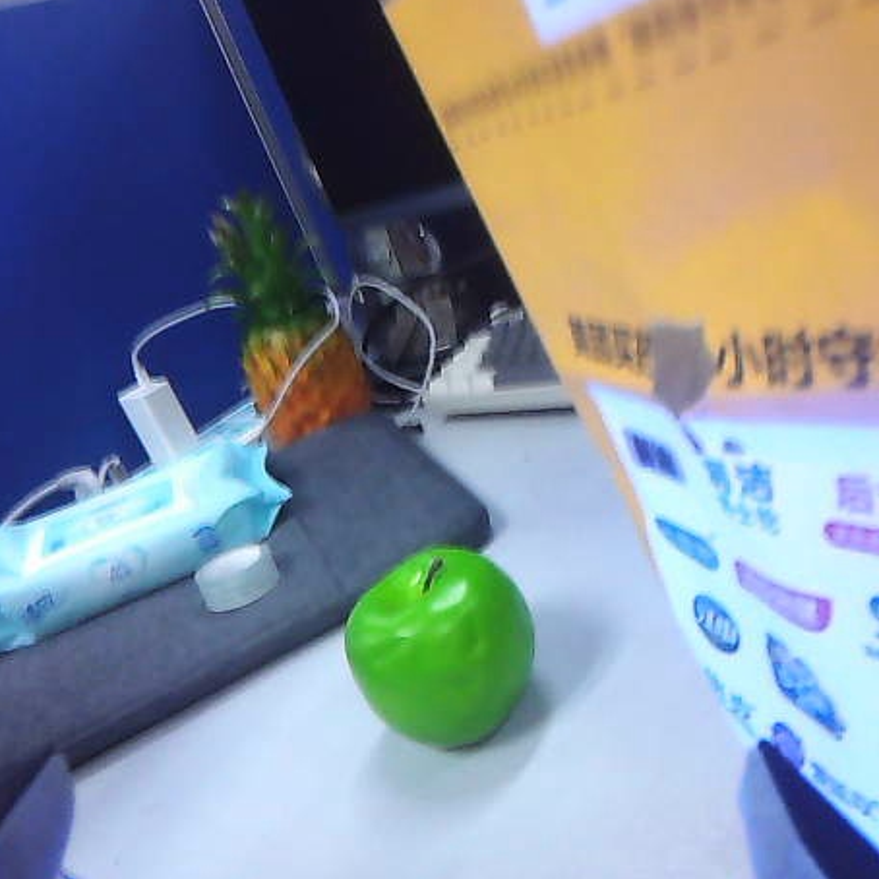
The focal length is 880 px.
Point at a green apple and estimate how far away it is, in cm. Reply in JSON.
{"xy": [442, 634], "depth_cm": 35.6}
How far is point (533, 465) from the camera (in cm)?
61.4
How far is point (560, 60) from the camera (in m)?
0.126
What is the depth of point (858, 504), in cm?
12.3
